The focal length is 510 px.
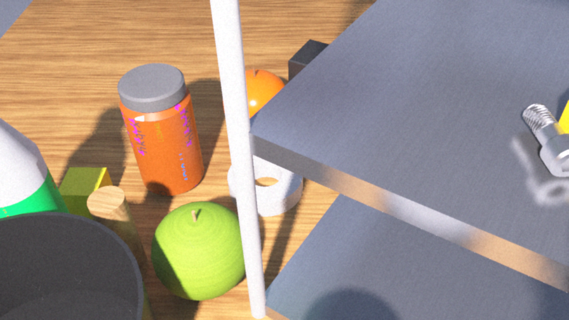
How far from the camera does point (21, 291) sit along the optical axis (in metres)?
0.398

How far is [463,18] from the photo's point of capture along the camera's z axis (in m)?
0.351

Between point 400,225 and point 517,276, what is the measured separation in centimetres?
9.8

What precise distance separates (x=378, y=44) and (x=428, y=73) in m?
0.042

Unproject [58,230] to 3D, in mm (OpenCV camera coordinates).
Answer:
(-162, 50, 364)

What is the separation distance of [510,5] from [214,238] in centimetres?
27.0

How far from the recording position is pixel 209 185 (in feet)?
1.647

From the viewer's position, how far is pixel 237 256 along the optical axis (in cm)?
37.8

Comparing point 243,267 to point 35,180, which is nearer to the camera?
point 35,180

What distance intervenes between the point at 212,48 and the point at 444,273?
0.433 meters

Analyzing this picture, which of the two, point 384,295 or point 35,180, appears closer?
point 35,180

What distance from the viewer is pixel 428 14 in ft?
1.170

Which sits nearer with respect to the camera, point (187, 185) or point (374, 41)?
point (374, 41)

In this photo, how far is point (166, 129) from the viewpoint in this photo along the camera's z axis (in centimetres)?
43.2

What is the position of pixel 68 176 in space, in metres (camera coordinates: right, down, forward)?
(-0.198, 0.015, 0.466)

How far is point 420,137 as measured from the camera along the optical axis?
0.263 metres

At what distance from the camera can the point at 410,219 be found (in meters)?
0.240
